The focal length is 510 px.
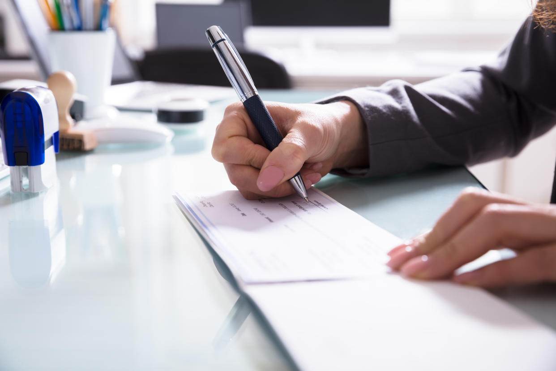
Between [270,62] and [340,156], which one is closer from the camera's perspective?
[340,156]

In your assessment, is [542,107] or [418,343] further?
[542,107]

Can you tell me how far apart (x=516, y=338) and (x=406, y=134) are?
334 millimetres

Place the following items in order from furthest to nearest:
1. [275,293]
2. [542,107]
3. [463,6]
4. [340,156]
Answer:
1. [463,6]
2. [542,107]
3. [340,156]
4. [275,293]

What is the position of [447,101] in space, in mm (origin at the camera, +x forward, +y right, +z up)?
(613, 203, 100)

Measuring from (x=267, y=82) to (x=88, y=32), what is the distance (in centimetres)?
73

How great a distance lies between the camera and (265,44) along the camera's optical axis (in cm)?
240

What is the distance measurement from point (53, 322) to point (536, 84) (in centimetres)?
62

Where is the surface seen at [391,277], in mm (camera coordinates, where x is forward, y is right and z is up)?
(317, 70, -57)

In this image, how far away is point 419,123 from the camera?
57 centimetres

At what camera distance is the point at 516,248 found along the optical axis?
313 millimetres

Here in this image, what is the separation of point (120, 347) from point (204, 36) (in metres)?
1.75

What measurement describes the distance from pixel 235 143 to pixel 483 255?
9.5 inches

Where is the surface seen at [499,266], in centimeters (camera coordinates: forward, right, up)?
(30, 13, -5)

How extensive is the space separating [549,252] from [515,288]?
0.03 metres

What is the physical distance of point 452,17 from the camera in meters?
2.30

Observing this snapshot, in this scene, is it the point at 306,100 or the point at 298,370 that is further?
the point at 306,100

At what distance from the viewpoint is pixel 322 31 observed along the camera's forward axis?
1882 millimetres

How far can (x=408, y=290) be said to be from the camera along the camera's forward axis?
300mm

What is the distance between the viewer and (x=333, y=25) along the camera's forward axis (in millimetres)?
1870

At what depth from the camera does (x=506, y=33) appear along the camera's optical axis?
2215 millimetres

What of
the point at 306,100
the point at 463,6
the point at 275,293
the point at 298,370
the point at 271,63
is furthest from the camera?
the point at 463,6

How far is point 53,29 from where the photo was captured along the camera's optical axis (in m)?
0.83
